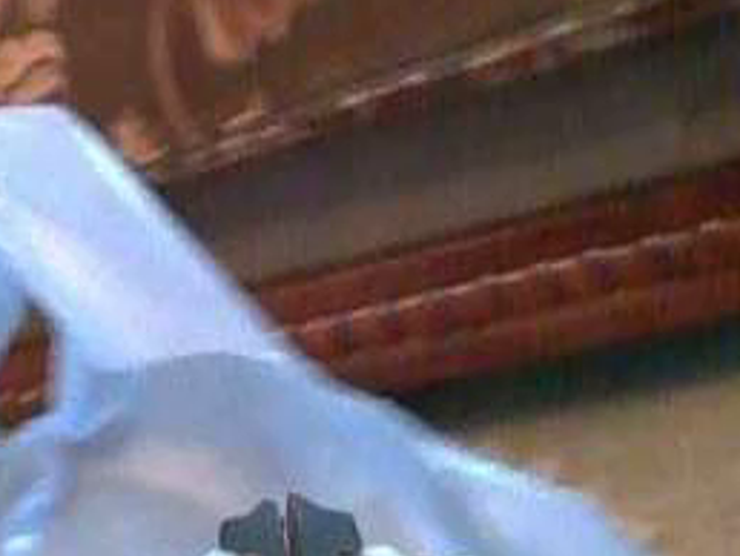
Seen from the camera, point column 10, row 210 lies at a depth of 9.7 inches.
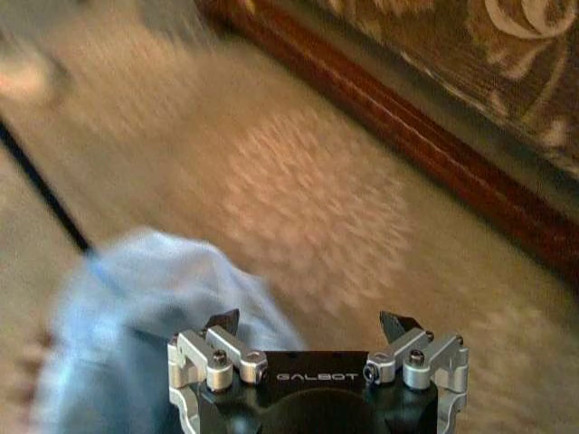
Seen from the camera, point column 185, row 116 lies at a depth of 30.1 inches.
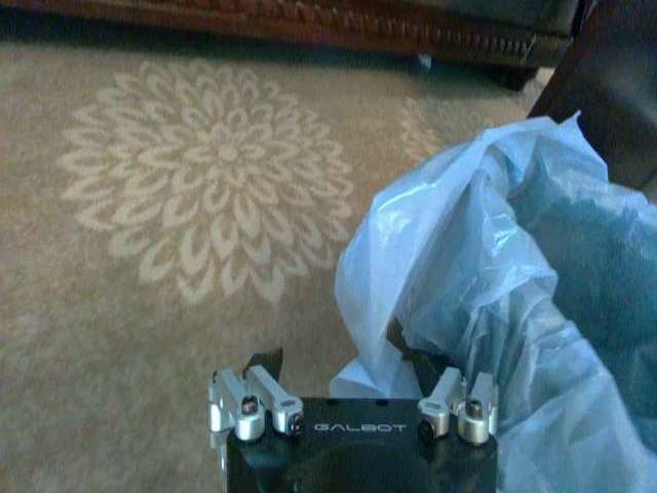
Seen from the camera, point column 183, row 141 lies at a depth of 21.1 inches.
